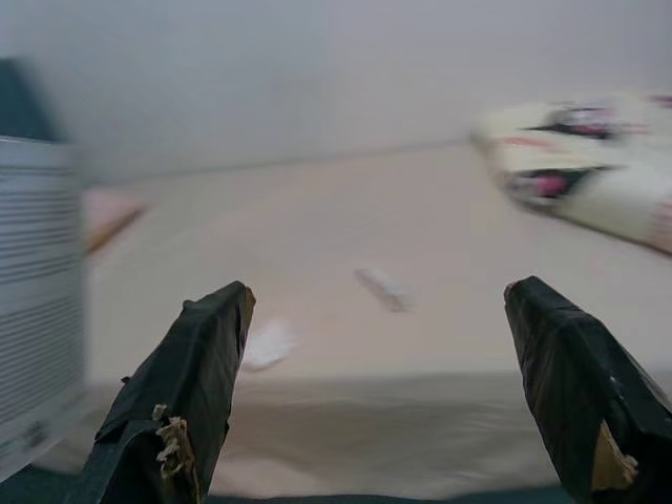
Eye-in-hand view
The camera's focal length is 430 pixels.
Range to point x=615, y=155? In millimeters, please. around 855 mm
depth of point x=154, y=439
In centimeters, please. around 6.2 cm
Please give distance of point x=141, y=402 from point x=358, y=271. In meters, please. around 0.690 m
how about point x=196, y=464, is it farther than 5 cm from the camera yes
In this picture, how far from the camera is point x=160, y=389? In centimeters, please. around 6.7 cm
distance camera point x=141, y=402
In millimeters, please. around 65 mm
